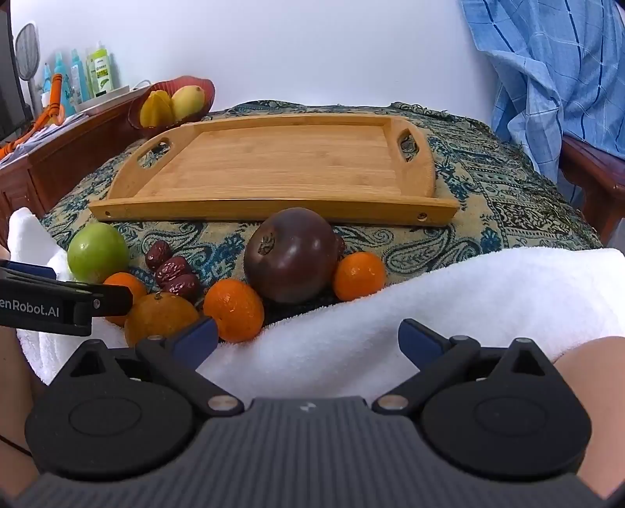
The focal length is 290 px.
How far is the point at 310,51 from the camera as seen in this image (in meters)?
0.636

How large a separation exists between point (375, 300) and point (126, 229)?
0.254 meters

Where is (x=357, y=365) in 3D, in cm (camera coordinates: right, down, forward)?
(2.6, 6.4, 15.0)

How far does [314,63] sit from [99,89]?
62.7 centimetres

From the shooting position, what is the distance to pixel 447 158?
33.9cm

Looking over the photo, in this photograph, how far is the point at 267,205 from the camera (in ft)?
0.778

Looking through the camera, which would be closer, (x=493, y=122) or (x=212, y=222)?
(x=212, y=222)

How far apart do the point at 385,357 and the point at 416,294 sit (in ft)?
0.140

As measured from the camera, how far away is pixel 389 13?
1.771 ft

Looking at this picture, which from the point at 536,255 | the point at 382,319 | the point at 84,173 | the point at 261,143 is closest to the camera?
the point at 382,319

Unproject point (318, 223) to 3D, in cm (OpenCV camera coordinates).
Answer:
(0.5, -1.6, 17.6)

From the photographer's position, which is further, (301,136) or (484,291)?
(301,136)

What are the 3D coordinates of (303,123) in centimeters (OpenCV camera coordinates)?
(-1.0, -19.4, 42.1)

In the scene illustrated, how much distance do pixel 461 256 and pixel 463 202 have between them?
8.3cm

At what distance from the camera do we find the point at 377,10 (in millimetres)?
538

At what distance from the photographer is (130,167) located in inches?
12.00

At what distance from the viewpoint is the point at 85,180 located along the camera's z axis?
16.70 inches

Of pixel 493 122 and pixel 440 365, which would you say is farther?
pixel 493 122

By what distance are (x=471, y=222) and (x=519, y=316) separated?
0.363 feet

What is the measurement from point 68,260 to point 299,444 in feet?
0.802

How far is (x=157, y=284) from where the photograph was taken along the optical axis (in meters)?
0.204

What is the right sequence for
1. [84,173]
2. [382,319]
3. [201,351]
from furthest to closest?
[84,173] → [382,319] → [201,351]

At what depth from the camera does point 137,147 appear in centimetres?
52.0
